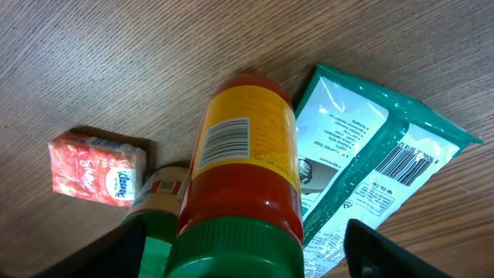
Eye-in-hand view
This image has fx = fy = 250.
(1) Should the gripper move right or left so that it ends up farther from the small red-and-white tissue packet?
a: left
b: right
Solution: b
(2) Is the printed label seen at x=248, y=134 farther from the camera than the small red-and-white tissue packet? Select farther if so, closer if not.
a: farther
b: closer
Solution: b
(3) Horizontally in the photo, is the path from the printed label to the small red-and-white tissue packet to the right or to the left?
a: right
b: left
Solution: b
